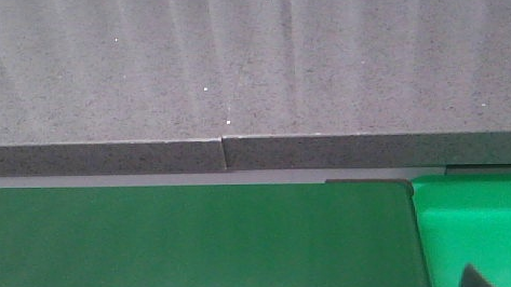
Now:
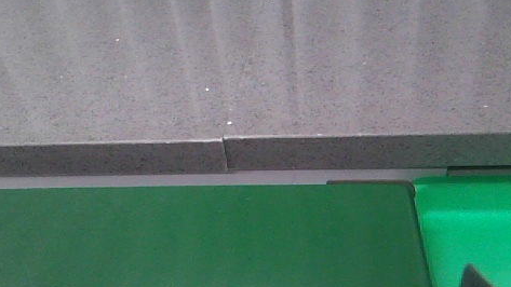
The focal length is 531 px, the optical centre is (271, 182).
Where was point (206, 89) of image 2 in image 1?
[205, 88]
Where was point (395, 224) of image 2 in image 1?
[394, 223]
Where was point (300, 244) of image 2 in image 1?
[299, 243]
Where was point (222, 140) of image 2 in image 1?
[220, 140]
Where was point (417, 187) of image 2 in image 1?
[415, 186]
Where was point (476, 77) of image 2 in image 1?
[475, 75]
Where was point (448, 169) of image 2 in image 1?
[447, 168]
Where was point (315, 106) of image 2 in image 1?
[314, 105]
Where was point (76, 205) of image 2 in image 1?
[75, 205]
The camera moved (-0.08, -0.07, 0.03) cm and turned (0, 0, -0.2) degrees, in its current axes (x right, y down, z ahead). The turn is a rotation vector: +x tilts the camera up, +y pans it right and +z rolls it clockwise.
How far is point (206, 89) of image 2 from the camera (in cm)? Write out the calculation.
In image 1: (205, 88)
Lens distortion: small
Without the rotation = (205, 88) rotated by (0, 0, 0.2) degrees = (205, 88)
Parallax in x = 205 - 206 = -1 px, too small to triangulate
Estimated depth ≈ 62.2 cm
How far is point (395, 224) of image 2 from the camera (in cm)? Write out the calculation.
In image 1: (394, 223)
Lens distortion: small
Without the rotation = (394, 223) rotated by (0, 0, 0.2) degrees = (394, 223)
Parallax in x = 394 - 395 = -1 px, too small to triangulate
Estimated depth ≈ 44.4 cm
